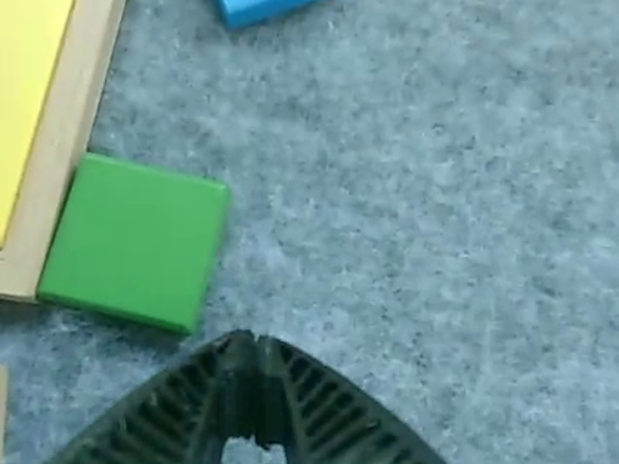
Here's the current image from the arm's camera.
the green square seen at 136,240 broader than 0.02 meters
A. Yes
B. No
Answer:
A.
